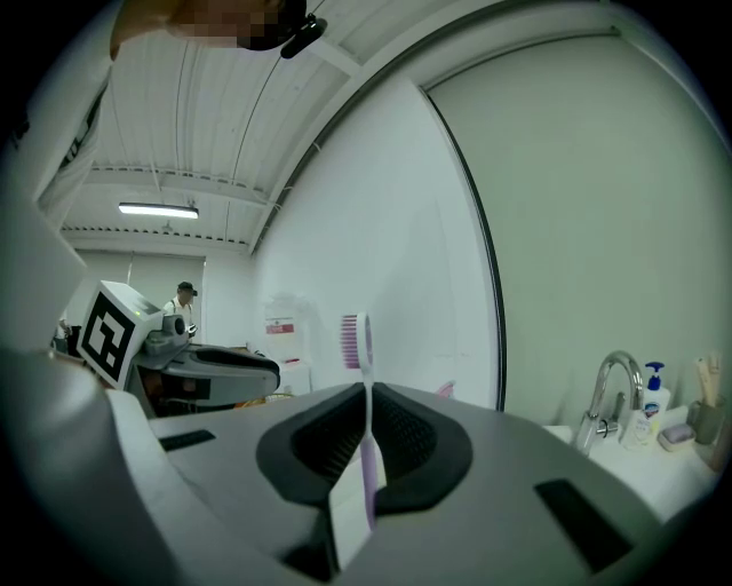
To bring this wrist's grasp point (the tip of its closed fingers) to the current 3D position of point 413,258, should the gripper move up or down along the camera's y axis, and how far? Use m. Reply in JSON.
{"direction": "up", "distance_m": 0.186}

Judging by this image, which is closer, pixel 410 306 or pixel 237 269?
pixel 410 306

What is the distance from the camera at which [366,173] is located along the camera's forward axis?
811 mm

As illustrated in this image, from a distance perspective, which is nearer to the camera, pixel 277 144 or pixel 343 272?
pixel 343 272

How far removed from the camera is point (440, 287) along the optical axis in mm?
502

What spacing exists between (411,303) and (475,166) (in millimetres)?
627

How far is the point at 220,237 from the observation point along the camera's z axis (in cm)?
296.9

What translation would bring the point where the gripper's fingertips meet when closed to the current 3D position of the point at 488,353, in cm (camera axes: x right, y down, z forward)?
(32.1, 9.5, 27.9)

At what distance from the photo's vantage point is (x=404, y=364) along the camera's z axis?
582 millimetres

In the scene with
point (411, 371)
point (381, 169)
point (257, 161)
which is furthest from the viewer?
point (257, 161)

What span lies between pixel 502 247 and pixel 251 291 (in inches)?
172.48

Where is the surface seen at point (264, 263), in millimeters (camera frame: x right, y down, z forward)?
(-1730, -541, 2604)

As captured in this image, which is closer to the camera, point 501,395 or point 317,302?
point 501,395

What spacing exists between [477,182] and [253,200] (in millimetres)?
2609

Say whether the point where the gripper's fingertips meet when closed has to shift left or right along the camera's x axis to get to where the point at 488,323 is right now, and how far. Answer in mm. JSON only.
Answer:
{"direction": "right", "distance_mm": 324}

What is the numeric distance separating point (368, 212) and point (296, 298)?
765 millimetres

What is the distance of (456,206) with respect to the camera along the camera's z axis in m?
0.47

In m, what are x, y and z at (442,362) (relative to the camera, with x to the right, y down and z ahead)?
(0.223, 0.200, 0.482)

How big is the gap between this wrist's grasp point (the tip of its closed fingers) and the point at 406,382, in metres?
0.55

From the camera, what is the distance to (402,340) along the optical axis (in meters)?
0.60

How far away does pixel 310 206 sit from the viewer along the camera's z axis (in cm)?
133.2

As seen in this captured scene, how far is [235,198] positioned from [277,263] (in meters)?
1.14

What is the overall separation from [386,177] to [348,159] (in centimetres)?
48.3

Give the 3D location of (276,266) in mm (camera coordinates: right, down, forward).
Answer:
(-1154, -377, 1993)

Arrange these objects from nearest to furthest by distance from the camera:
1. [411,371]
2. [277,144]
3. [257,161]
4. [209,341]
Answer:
[411,371], [277,144], [257,161], [209,341]

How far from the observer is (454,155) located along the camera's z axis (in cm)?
52.0

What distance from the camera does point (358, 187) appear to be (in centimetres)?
85.2
